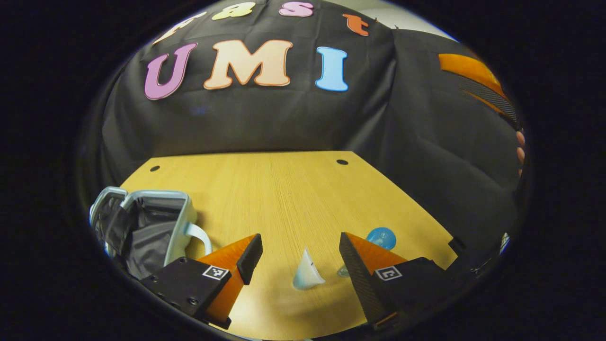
**Question:** Of the two, the spot at pixel x=387, y=143 and the spot at pixel x=323, y=67, which one is farther back?
A: the spot at pixel x=387, y=143
B: the spot at pixel x=323, y=67
**Answer:** A

**Question:** Of the two, the spot at pixel x=236, y=236 and the spot at pixel x=248, y=105, which one is farther back?
A: the spot at pixel x=236, y=236
B: the spot at pixel x=248, y=105
**Answer:** B

**Question:** Of the two, the spot at pixel x=401, y=177 and the spot at pixel x=284, y=177, which one is farther back?
A: the spot at pixel x=401, y=177
B: the spot at pixel x=284, y=177
**Answer:** A

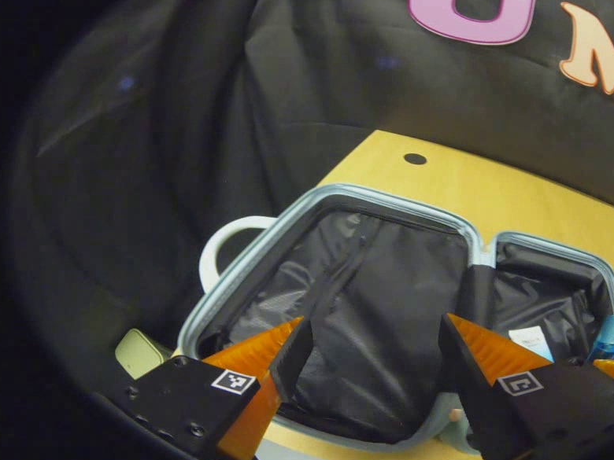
**Question:** Of the two, the spot at pixel x=231, y=160 and the spot at pixel x=400, y=182, which one is farther back?
A: the spot at pixel x=400, y=182
B: the spot at pixel x=231, y=160
**Answer:** B

**Question:** Of the two, the spot at pixel x=317, y=248 and the spot at pixel x=242, y=178, which one is farther back?
A: the spot at pixel x=317, y=248
B: the spot at pixel x=242, y=178
**Answer:** B

**Question:** Of the two, the spot at pixel x=453, y=268 and the spot at pixel x=254, y=126, which one is farther back?
A: the spot at pixel x=453, y=268
B: the spot at pixel x=254, y=126
**Answer:** B

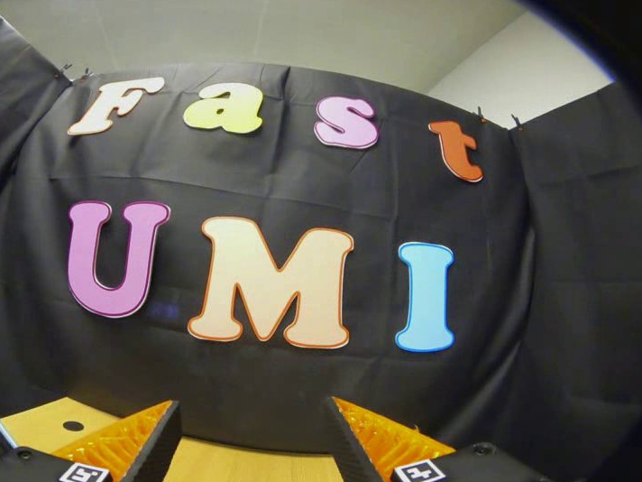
**Question:** Of the two, the spot at pixel x=389, y=108 and the spot at pixel x=314, y=192, which one is farther back?
A: the spot at pixel x=314, y=192
B: the spot at pixel x=389, y=108
**Answer:** B

**Question:** Of the two, the spot at pixel x=61, y=407 and the spot at pixel x=50, y=111, which one is farther back?
A: the spot at pixel x=61, y=407
B: the spot at pixel x=50, y=111
**Answer:** B

